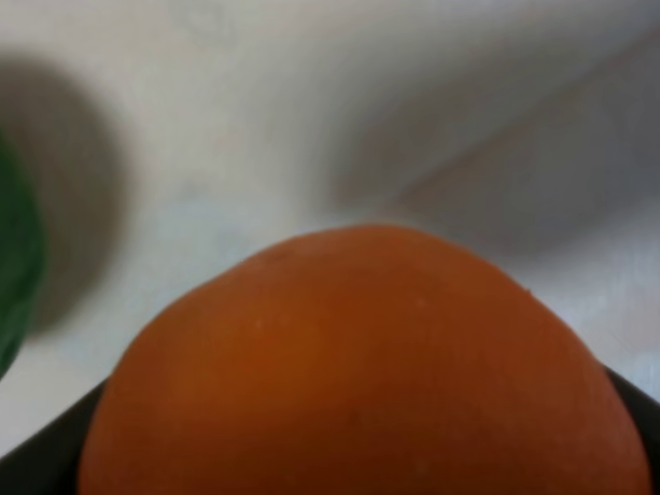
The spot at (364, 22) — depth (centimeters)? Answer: It's 14.8 cm away.
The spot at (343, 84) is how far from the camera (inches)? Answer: Roughly 6.0 in from the viewpoint.
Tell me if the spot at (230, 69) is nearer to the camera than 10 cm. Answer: No.
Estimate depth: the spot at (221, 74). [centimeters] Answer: Around 15.3 cm.
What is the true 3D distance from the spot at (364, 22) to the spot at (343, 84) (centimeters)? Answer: About 1.4 cm.
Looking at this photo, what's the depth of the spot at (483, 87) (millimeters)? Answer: 151 mm.
